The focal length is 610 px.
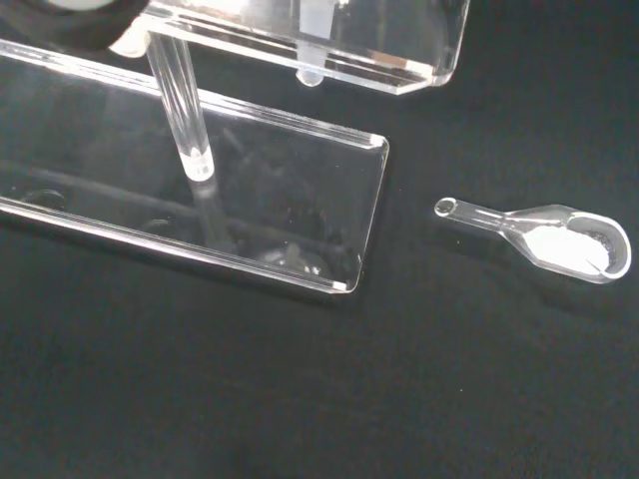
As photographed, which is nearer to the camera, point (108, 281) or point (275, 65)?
point (108, 281)

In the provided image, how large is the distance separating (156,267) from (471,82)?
21.7 centimetres

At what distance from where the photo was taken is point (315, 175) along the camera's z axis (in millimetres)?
345

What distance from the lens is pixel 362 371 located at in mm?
312

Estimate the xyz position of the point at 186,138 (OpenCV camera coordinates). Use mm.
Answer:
(-66, -49, 295)

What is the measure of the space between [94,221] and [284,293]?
0.355 feet

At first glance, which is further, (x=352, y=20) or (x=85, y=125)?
(x=85, y=125)

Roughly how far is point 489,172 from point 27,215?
256mm

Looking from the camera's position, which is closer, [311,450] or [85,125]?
[311,450]

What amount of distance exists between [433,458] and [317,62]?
214mm

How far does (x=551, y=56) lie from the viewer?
38.5 centimetres

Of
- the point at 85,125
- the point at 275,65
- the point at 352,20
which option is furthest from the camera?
the point at 275,65

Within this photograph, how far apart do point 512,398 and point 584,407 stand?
3.7 centimetres

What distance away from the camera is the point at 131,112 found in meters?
0.349

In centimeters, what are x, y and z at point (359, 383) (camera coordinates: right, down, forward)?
(1.9, 7.3, 31.0)

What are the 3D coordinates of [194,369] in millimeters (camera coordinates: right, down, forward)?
(-64, 65, 305)

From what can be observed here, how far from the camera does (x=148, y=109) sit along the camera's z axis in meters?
0.350

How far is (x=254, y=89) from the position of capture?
14.23 inches

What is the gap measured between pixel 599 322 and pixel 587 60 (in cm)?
16.8

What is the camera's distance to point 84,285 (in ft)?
1.034

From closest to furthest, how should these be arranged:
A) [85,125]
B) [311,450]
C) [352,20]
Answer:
[352,20]
[311,450]
[85,125]

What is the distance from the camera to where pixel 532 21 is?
0.393 m

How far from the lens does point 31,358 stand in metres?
0.301
